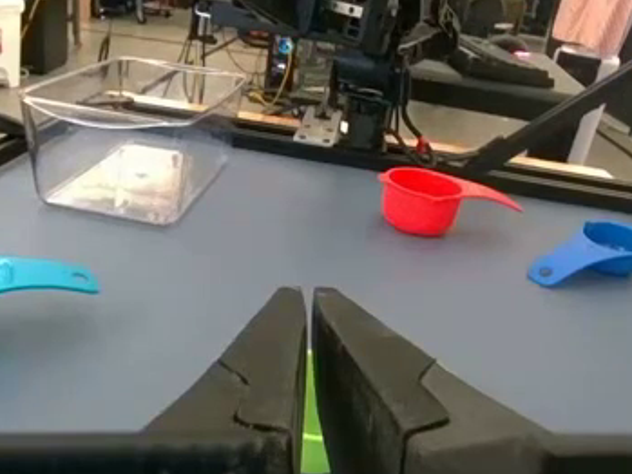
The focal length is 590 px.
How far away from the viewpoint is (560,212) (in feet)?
2.271

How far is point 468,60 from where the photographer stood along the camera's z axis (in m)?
1.093

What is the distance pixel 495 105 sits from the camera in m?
1.086

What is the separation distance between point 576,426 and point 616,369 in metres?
0.083

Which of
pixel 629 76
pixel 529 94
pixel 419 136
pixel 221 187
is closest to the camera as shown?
pixel 221 187

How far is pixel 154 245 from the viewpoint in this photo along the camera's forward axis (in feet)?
1.554

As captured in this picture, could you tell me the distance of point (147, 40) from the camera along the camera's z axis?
4793 mm

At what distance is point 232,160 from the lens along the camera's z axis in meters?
0.682

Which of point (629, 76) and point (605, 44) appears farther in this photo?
point (605, 44)

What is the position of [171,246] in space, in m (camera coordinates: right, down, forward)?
(-0.120, 0.008, 0.475)

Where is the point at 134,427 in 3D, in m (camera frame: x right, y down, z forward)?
(-0.094, 0.098, 0.298)

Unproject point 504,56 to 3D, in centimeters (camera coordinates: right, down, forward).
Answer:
(35.9, -34.8, 115.4)

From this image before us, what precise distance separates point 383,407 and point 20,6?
4202 mm

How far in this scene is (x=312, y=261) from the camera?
19.40 inches

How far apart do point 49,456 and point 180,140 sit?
0.455m

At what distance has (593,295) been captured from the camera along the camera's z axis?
1.713 ft

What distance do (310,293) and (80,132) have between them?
233 mm

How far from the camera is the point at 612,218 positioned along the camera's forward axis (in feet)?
2.317

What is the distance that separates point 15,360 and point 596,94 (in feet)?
2.115

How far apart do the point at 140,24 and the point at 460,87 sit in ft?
15.972

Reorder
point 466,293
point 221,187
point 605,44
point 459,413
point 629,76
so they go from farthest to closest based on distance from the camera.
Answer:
1. point 605,44
2. point 629,76
3. point 221,187
4. point 466,293
5. point 459,413

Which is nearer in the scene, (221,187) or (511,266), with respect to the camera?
(511,266)

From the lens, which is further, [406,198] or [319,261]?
[406,198]
